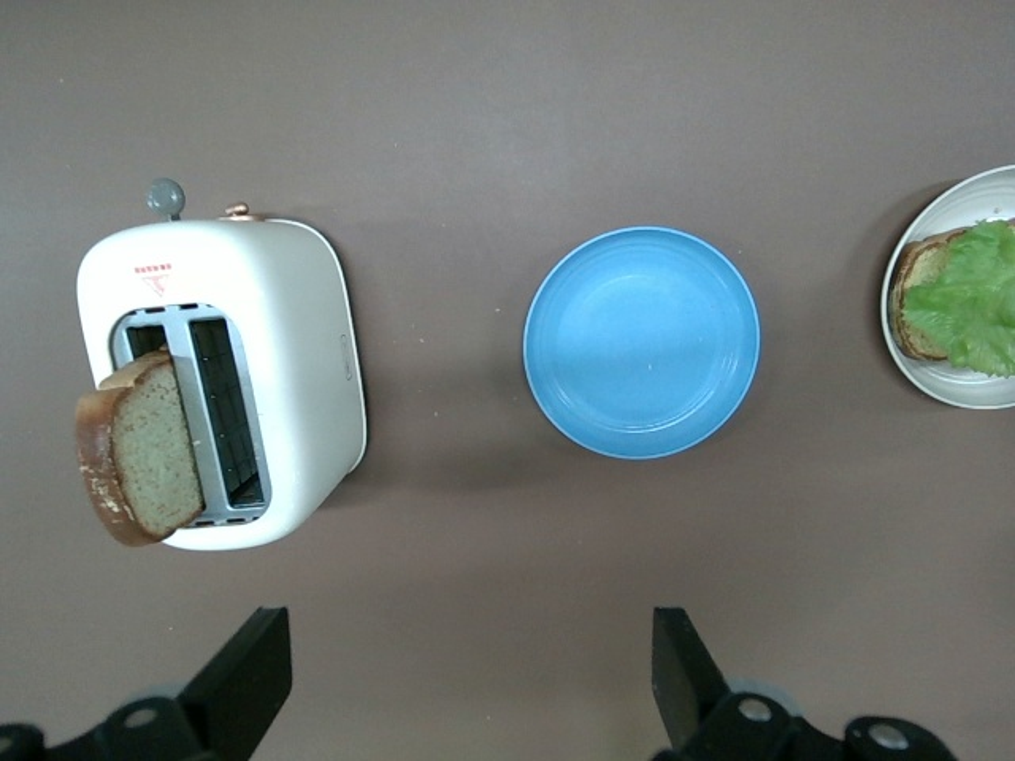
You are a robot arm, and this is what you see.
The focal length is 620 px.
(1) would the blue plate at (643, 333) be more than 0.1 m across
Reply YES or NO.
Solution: YES
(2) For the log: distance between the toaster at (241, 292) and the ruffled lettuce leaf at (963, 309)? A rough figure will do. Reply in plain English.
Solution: Around 0.52 m, point to point.
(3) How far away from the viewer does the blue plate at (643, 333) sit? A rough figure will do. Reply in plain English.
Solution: Somewhere near 0.53 m.
